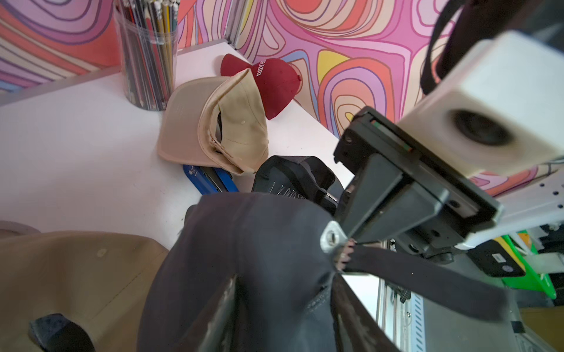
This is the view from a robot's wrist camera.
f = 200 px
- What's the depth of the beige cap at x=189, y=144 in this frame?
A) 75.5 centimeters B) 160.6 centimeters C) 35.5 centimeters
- C) 35.5 centimeters
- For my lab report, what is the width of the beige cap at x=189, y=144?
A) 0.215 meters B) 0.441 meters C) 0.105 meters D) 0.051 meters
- A) 0.215 meters
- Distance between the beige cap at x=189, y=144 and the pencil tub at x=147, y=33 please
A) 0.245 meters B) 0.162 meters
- B) 0.162 meters
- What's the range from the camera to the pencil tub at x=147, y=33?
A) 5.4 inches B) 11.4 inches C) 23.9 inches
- B) 11.4 inches
